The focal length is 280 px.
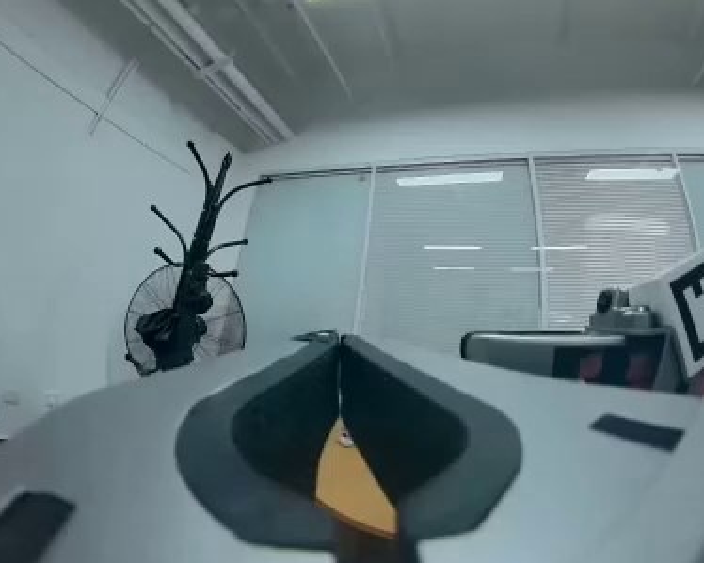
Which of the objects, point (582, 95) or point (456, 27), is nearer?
point (582, 95)

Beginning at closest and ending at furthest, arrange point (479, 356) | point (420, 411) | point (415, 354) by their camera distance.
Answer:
1. point (420, 411)
2. point (415, 354)
3. point (479, 356)

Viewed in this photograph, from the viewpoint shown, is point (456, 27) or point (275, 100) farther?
point (275, 100)

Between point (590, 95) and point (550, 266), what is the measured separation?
4.522ft

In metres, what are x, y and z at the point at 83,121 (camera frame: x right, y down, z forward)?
(-1.618, -0.843, 1.101)

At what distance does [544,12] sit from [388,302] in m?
2.587

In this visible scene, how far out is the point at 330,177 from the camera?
2088 mm

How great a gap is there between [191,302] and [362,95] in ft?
7.483

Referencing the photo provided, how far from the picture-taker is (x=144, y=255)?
1.688m

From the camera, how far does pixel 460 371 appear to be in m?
0.085

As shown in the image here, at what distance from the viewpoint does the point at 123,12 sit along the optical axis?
3.308 ft

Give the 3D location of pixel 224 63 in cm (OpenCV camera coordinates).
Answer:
(-82.8, -135.6, 135.2)

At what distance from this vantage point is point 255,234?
88.02 inches

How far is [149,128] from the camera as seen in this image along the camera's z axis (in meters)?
1.531

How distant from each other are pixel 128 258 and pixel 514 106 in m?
2.912

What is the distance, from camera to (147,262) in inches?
67.82

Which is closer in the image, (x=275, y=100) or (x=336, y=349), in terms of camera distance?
(x=336, y=349)

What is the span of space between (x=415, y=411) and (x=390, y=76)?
2.698 meters

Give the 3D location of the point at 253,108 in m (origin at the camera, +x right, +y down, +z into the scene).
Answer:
(-0.808, -1.365, 1.910)

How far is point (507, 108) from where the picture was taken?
65.25 inches

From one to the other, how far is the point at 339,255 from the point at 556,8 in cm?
263.9

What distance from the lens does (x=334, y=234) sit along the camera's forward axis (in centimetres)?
198.4

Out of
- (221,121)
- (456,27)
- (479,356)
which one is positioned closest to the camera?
(479,356)
